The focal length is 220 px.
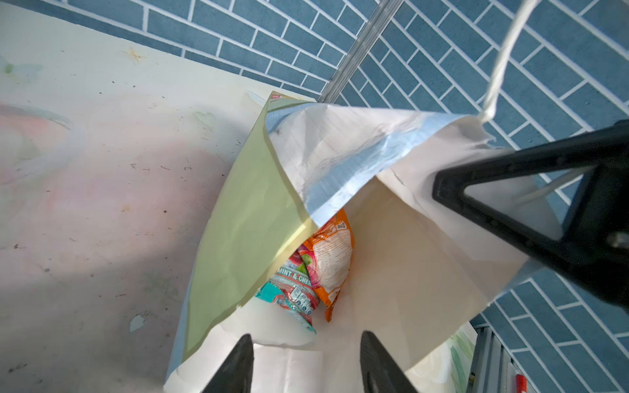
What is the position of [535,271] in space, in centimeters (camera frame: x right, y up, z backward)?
(11.4, -2.6, -10.9)

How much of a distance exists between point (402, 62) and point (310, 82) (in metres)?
0.244

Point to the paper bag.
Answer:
(408, 272)

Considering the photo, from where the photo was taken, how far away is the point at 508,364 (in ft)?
1.604

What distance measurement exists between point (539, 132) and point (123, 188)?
2.216 feet

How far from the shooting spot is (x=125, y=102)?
289 millimetres

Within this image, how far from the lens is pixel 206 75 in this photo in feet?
1.344

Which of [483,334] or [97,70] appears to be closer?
[97,70]

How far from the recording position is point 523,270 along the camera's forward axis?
112 millimetres

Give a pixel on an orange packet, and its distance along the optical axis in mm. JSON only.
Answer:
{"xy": [332, 259], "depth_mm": 225}

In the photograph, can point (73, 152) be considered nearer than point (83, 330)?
No

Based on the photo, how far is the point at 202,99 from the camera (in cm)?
37.3

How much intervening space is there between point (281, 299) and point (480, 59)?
598 mm

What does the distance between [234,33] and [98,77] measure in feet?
0.834

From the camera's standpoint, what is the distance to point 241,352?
81mm

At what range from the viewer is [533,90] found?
0.417m

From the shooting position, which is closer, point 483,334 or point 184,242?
point 184,242

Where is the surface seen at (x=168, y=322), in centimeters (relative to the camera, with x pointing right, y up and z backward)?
(-12.1, -8.8, -19.4)

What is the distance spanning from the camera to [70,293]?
6.66 inches

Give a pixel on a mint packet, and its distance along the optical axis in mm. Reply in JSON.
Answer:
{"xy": [292, 289], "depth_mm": 220}
